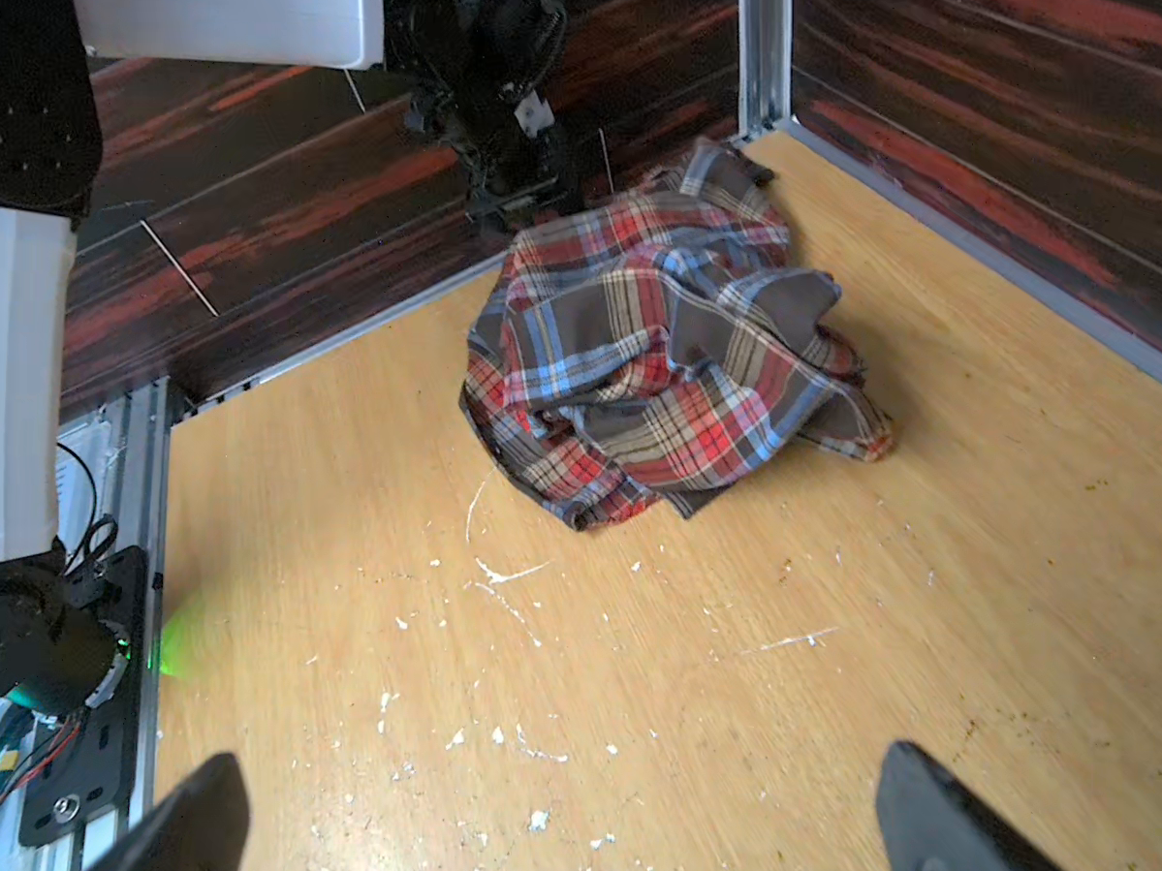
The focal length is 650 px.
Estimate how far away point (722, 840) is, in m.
0.333
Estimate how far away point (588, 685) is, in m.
0.397
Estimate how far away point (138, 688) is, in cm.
46.9
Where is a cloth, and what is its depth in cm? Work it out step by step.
Pixel: (654, 351)
Opposite edges: (491, 453), (831, 278)
Span in the image = sqrt((831 - 491)^2 + (453 - 278)^2) = 382 px
Real span ≈ 26.6 cm
Depth = focal length * real span / span in the image = 650 * 26.6 / 382 = 45.3 cm
